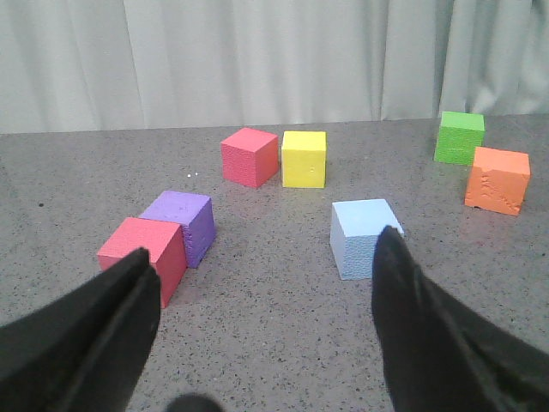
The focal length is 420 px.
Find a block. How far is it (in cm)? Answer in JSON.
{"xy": [358, 221], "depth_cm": 43.4}
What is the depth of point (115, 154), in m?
0.709
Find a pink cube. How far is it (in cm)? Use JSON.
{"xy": [157, 236], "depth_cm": 41.7}
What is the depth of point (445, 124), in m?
0.632
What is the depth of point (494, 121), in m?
0.778
